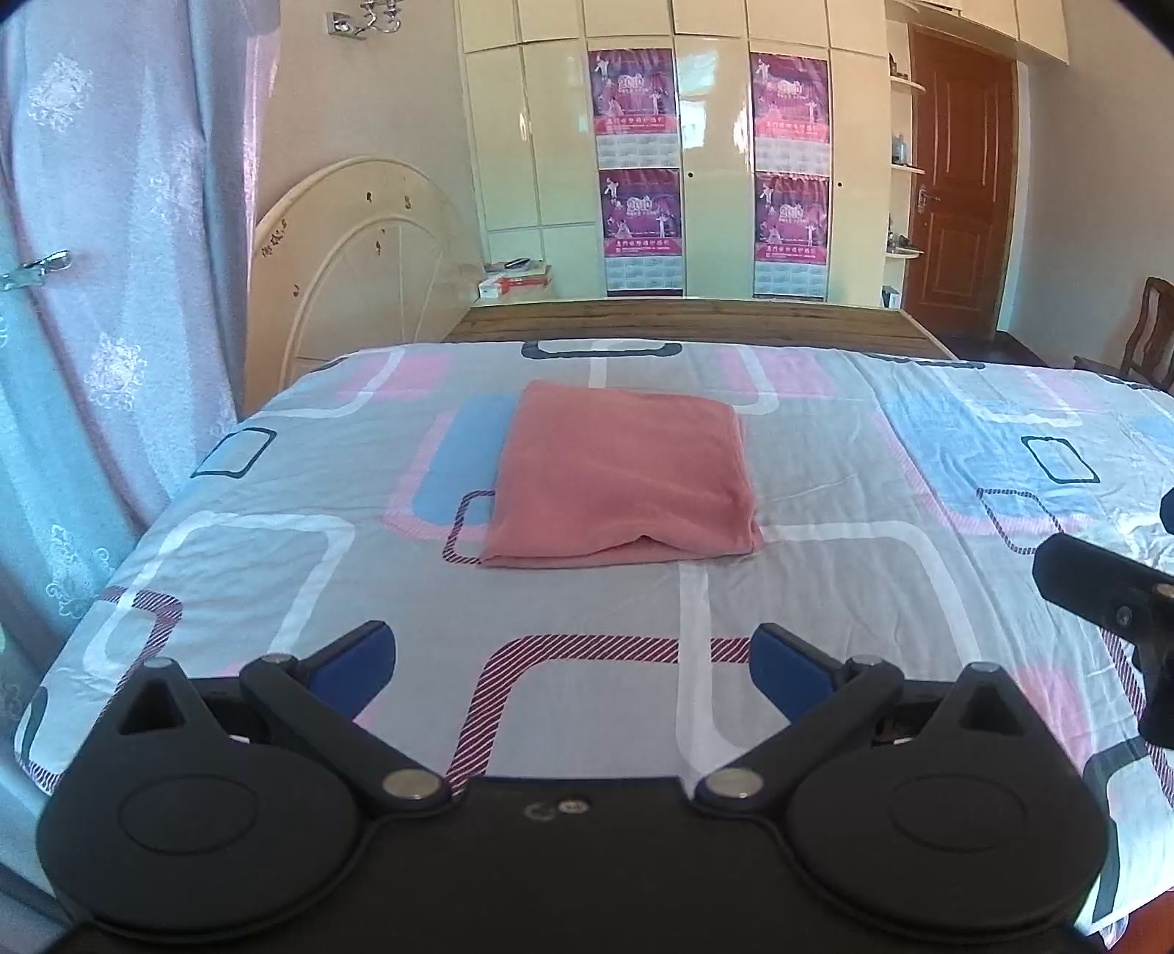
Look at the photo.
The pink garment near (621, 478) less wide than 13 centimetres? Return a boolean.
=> False
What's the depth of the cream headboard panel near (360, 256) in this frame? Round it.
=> 133 centimetres.
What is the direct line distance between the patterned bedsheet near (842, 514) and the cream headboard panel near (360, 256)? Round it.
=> 139 centimetres.
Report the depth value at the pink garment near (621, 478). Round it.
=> 53 centimetres.
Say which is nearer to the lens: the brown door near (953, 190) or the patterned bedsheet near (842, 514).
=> The patterned bedsheet.
